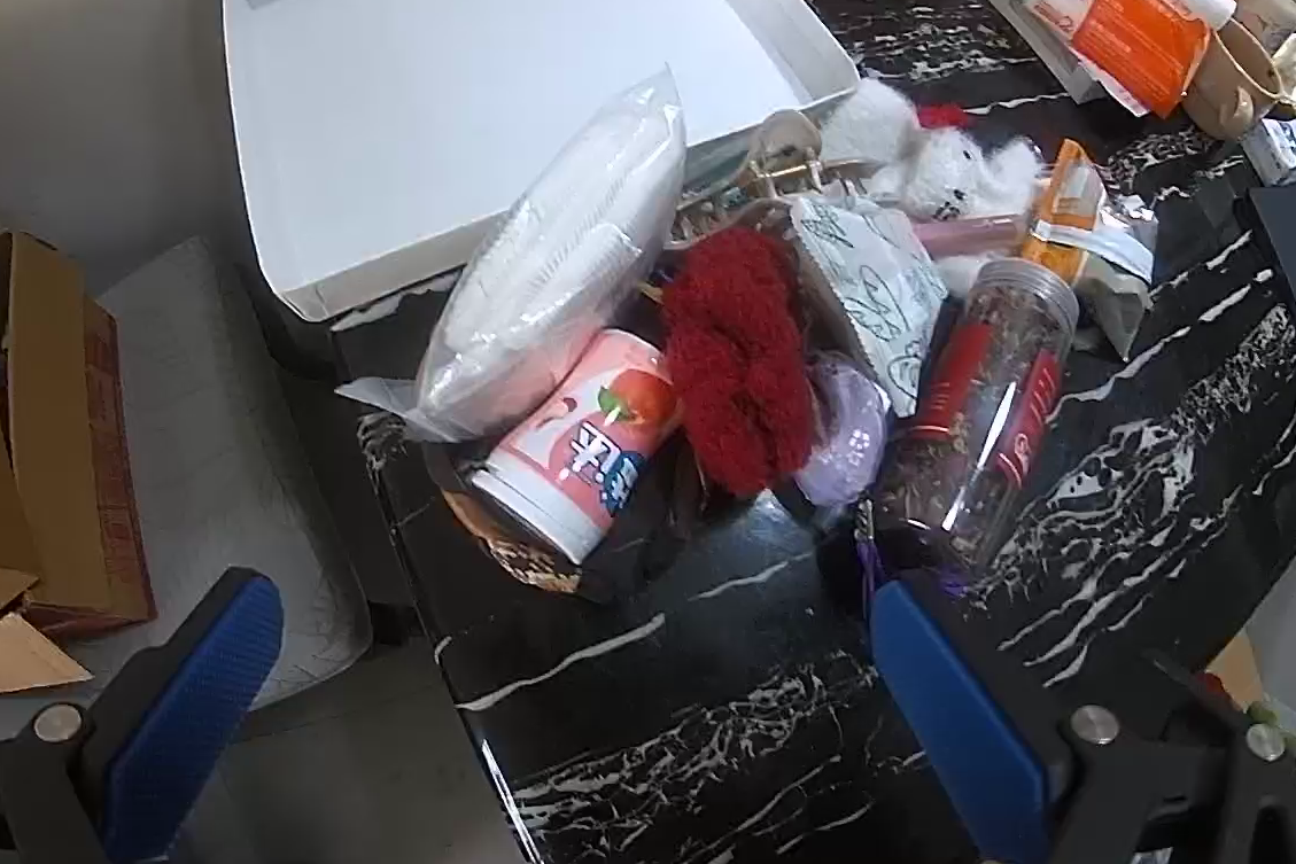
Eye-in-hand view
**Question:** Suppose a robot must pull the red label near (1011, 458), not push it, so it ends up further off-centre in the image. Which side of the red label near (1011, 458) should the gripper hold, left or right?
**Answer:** right

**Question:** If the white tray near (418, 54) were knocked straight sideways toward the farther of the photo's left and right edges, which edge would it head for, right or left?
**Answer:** right

